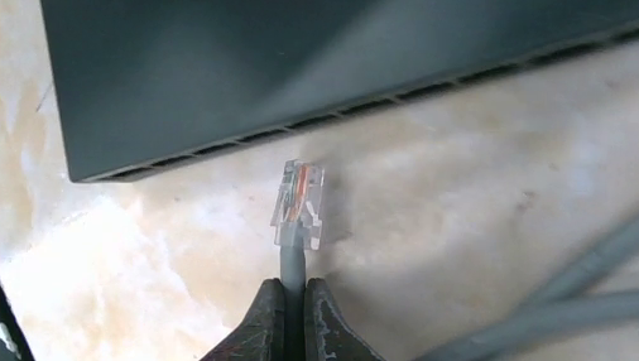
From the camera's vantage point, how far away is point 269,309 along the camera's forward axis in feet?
0.377

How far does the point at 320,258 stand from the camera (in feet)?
0.499

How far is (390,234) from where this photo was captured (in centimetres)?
14.5

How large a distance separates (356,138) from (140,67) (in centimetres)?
6.0

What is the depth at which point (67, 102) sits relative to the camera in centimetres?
15.4

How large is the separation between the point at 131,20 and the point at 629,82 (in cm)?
12.4

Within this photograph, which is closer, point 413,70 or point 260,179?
point 413,70

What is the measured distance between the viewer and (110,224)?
0.179 m

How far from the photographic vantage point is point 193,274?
16.7 centimetres

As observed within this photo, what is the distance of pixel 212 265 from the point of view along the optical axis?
0.165 meters

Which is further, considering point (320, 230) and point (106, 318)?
point (106, 318)

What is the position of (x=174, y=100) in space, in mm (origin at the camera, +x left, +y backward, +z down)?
(37, -140, -20)

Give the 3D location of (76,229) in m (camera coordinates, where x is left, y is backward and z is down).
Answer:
(0.083, -0.185, 0.017)

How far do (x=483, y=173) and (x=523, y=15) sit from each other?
41mm

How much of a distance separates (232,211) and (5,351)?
10.9 centimetres

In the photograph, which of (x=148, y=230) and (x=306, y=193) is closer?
(x=306, y=193)

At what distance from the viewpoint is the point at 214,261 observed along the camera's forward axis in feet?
0.540

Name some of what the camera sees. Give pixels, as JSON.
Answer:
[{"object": "clear plug", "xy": [297, 202]}]
